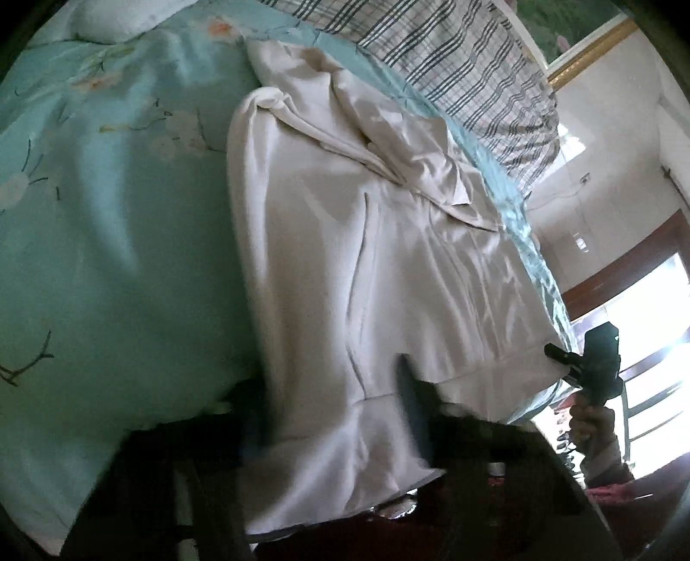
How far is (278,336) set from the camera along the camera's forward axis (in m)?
0.106

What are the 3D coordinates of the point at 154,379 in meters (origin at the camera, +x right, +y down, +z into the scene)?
(-0.070, 0.034, 0.079)

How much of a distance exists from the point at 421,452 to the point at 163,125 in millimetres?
222

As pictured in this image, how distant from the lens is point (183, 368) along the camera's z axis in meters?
0.089

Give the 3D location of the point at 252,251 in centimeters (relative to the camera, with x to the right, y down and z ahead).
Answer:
(-4.0, -1.7, 11.6)

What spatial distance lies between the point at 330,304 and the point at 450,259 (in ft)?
0.625

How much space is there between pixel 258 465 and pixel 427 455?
0.059 metres

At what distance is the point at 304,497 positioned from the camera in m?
0.076

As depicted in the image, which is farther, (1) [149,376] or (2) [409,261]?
(2) [409,261]

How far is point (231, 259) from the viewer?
0.122 metres

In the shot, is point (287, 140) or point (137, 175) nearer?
point (137, 175)

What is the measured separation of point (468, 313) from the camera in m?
0.226

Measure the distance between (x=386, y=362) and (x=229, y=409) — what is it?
0.098 m

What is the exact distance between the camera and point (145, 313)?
0.283 ft

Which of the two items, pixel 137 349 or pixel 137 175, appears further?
pixel 137 175

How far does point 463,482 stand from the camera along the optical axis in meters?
0.045

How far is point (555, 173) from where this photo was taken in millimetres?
967

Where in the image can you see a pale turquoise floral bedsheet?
[112, 225]
